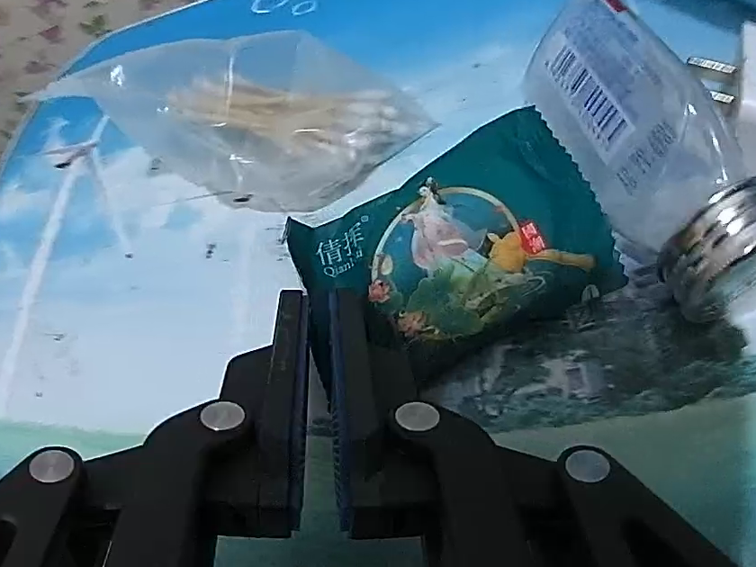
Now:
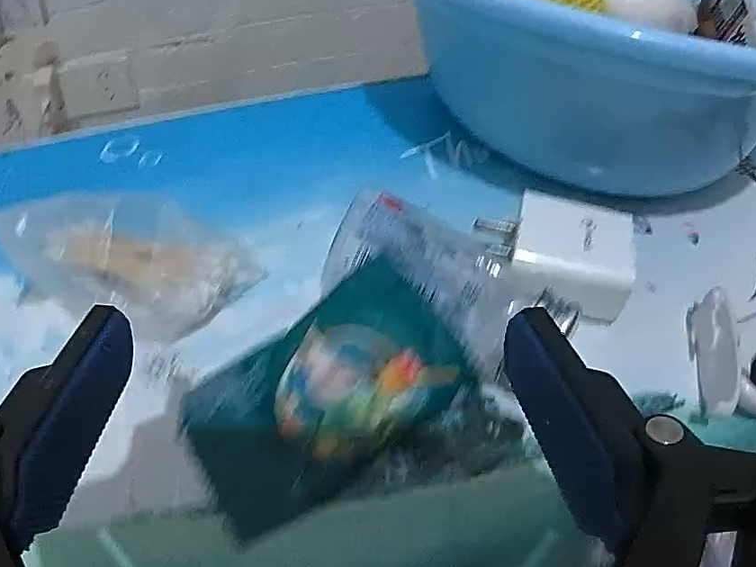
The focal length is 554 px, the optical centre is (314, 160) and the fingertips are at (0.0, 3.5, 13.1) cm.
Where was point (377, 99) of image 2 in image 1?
out of view
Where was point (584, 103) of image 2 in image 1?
out of view
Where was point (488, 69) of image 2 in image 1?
out of view
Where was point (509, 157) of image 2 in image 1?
out of view
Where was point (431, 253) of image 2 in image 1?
[635, 73]
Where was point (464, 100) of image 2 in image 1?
out of view
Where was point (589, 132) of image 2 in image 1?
out of view
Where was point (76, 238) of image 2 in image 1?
[191, 89]
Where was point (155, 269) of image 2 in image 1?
[289, 123]
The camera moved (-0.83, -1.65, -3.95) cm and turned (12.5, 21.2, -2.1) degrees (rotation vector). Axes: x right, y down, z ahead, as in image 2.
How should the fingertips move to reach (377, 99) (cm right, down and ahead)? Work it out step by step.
Same point in image 1: out of view, so can't triangulate
Estimated depth ≈ 30.2 cm
Right of the camera = (x - centre x) * depth / focal length = (377 - 314) * 30.2 / 554 = 3.4 cm
Down from the camera = (y - centre y) * depth / focal length = (99 - 160) * 30.2 / 554 = -3.3 cm
From the fingertips = (right, down, depth) - fingertips = (3.4, -3.3, 30.2) - (0.0, 3.5, 13.1) = (3.4, -6.8, 17.1) cm
Between the fingers? no
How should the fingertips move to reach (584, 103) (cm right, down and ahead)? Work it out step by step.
Same point in image 1: out of view, so can't triangulate
Estimated depth ≈ 18.3 cm
Right of the camera ≈ 9.8 cm
Down from the camera ≈ -2.1 cm
From the fingertips = (right, down, depth) - fingertips = (9.8, -2.1, 18.3) - (0.0, 3.5, 13.1) = (9.8, -5.6, 5.2) cm
Between the fingers? no
